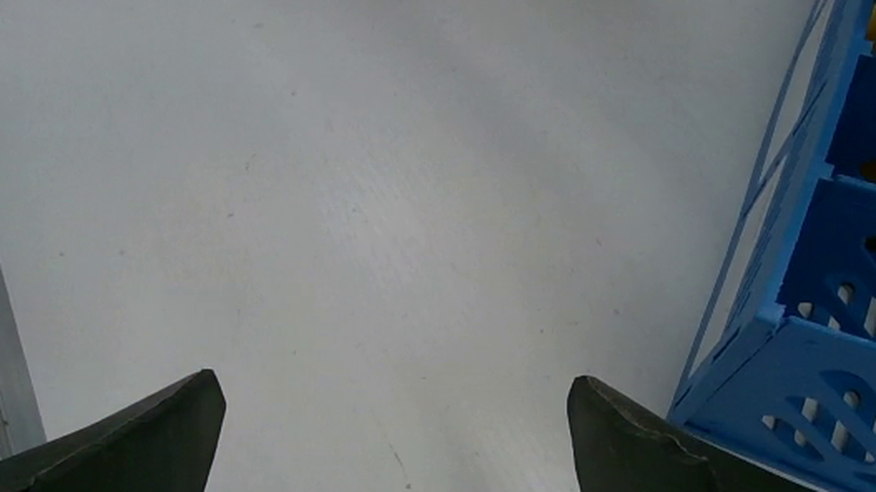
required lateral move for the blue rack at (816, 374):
Right.
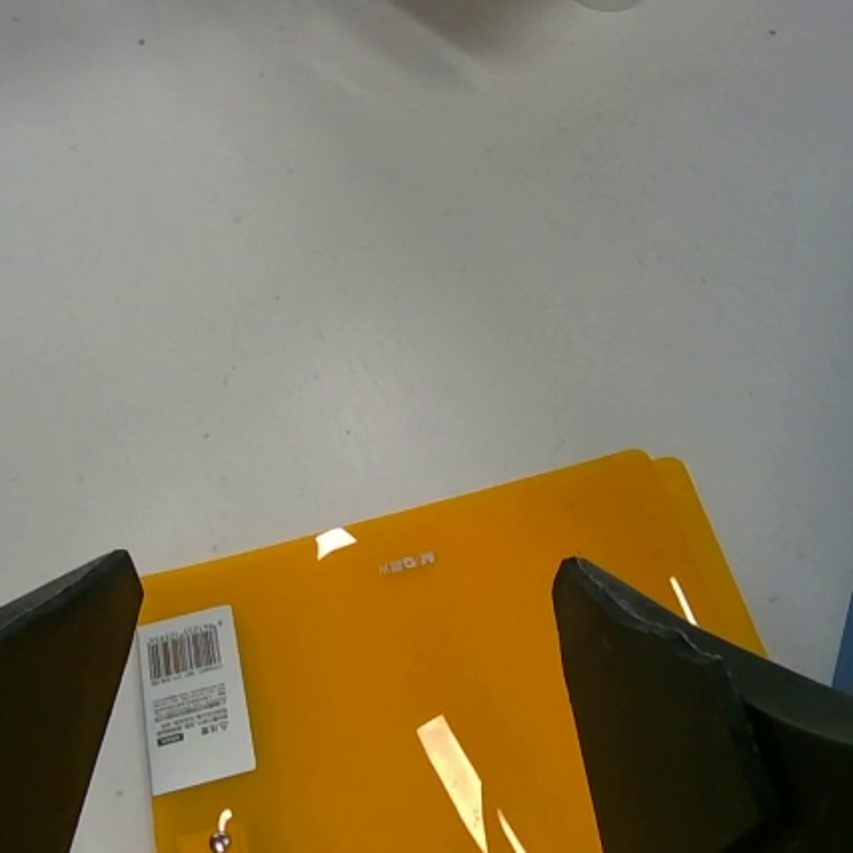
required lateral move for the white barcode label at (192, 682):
Left.
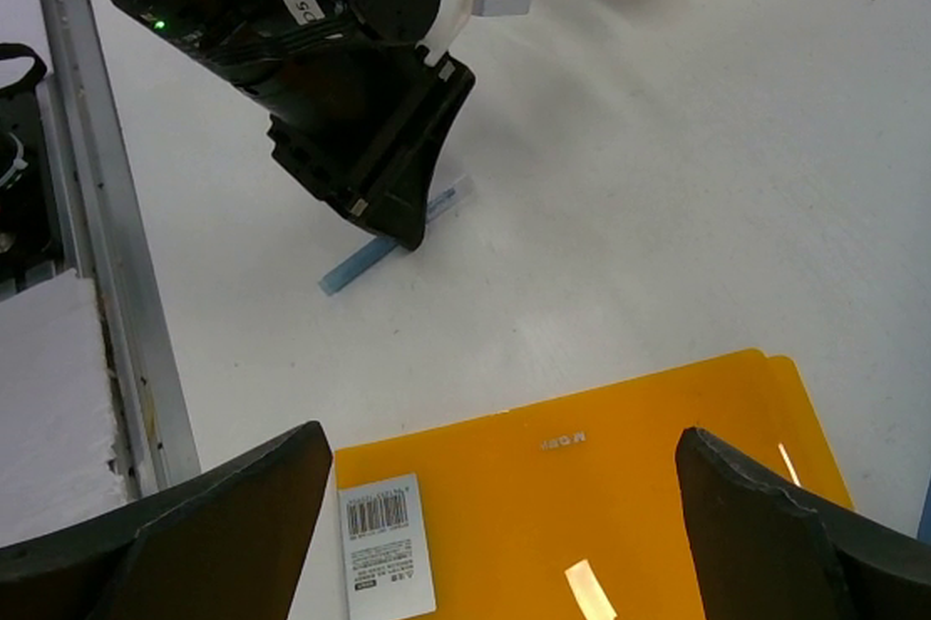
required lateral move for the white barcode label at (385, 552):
Left.
